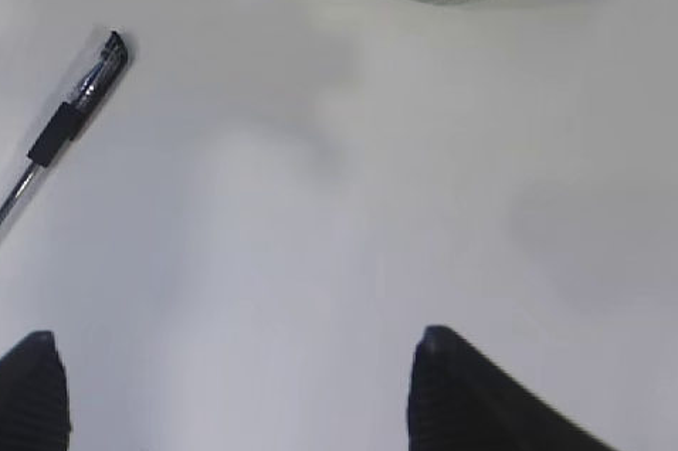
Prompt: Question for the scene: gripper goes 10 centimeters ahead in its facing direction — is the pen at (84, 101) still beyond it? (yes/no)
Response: yes

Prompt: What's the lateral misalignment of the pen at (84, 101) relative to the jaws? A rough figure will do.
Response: left 6 centimeters

